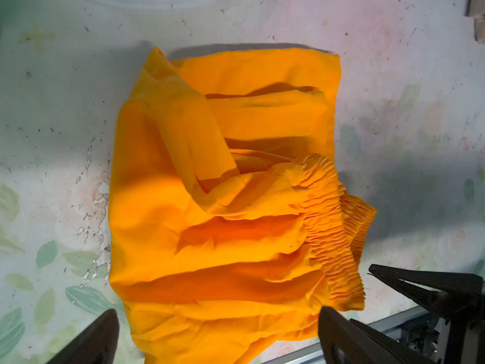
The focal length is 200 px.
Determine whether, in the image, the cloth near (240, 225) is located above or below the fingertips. Above.
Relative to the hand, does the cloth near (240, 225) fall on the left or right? Right.
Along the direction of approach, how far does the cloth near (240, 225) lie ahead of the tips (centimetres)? 10.9 centimeters.
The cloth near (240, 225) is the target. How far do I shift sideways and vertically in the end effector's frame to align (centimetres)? 2.5 centimeters to the right; 2.7 centimeters down.
